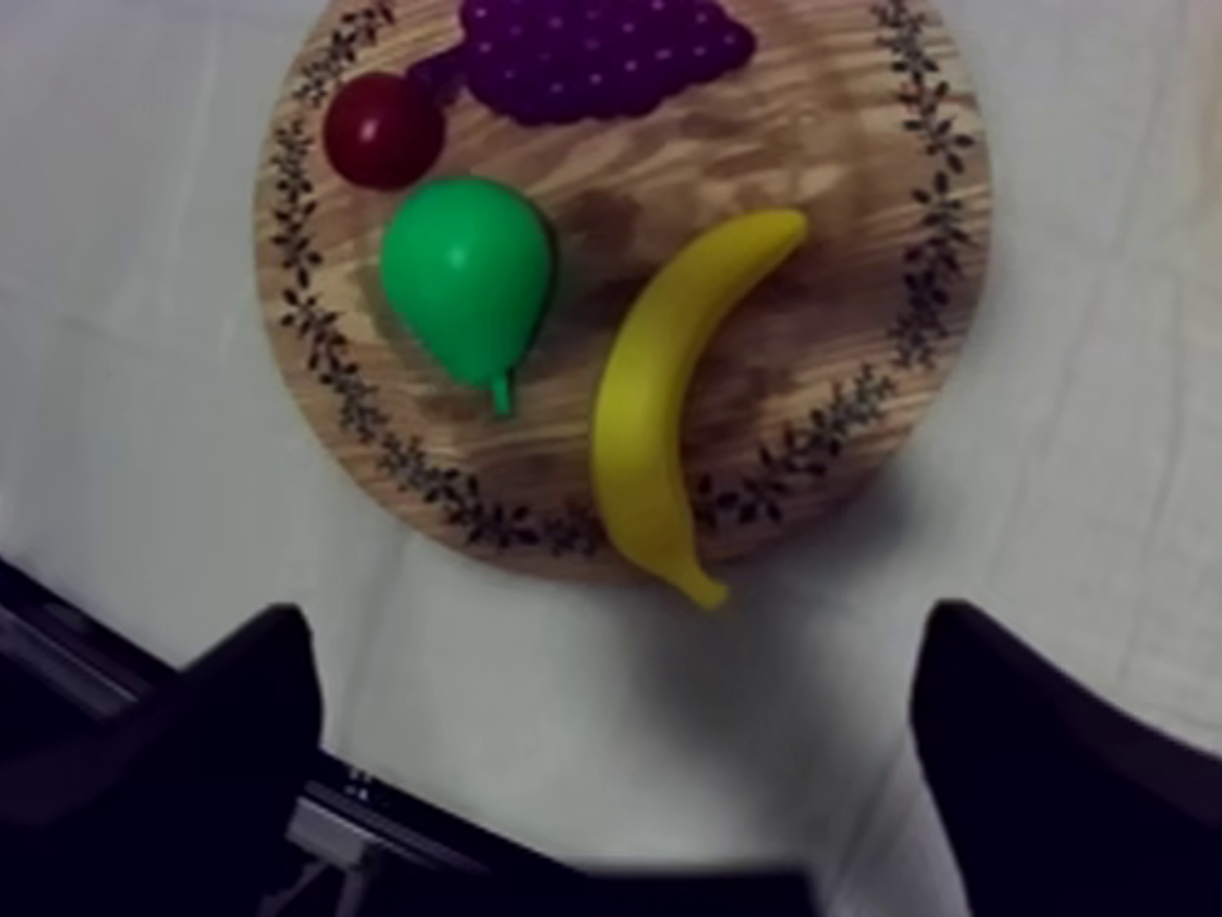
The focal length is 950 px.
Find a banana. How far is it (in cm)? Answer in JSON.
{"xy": [720, 267], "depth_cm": 32.9}
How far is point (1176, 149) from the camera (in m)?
0.335
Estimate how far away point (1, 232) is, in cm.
41.6
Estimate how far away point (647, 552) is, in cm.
33.8
